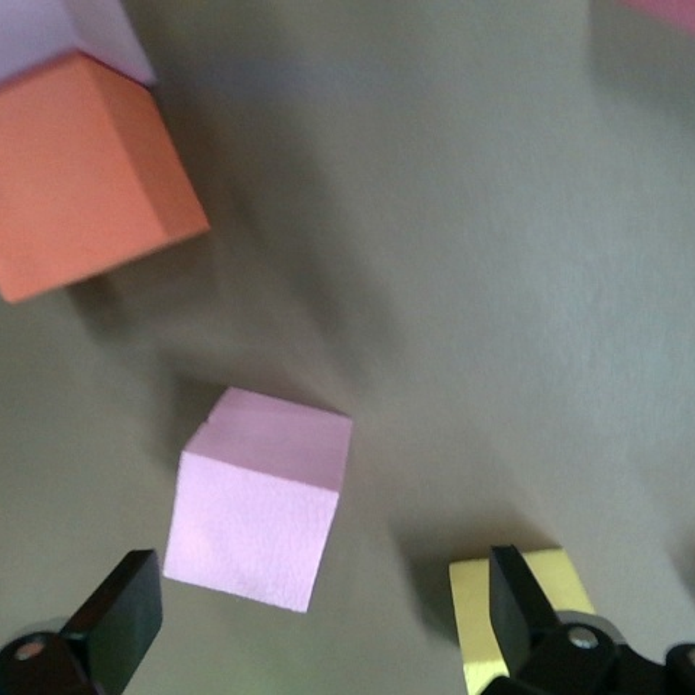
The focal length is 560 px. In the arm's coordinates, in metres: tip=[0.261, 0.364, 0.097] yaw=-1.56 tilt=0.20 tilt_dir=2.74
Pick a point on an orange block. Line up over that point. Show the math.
Orange block: pixel (58, 170)
Going straight down, the gripper lands at: (346, 449)
Gap right in the picture: about -0.088 m
Gap up in the picture: about 0.109 m
Picture right, in the arm's axes = (cos(yaw), sin(yaw)) = (cos(-1.56), sin(-1.56)) = (0.011, -1.000)
Picture up, in the arm's axes = (-sin(yaw), cos(yaw)) = (1.000, 0.011)
Move = gap right * picture right + gap up * picture up = -0.088 * (0.011, -1.000) + 0.109 * (1.000, 0.011) = (0.108, 0.089) m
Target = tip + move = (0.261, 0.364) + (0.108, 0.089) = (0.369, 0.453) m
Distance to move = sqrt(0.108^2 + 0.089^2) = 0.140 m
Lined up to begin with (within 0.02 m)? 0.140 >= 0.02, so no
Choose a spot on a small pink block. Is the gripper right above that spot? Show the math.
Small pink block: pixel (264, 466)
Going straight down, the gripper lands at: (346, 449)
Gap right in the picture: about -0.028 m
Gap up in the picture: about 0.003 m
Picture right, in the arm's axes = (cos(yaw), sin(yaw)) = (cos(-1.56), sin(-1.56)) = (0.011, -1.000)
Picture up, in the arm's axes = (-sin(yaw), cos(yaw)) = (1.000, 0.011)
Move = gap right * picture right + gap up * picture up = -0.028 * (0.011, -1.000) + 0.003 * (1.000, 0.011) = (0.003, 0.028) m
Target = tip + move = (0.261, 0.364) + (0.003, 0.028) = (0.264, 0.392) m
Distance to move = sqrt(0.003^2 + 0.028^2) = 0.028 m
Lined up (within 0.02 m)? 0.028 >= 0.02, so no
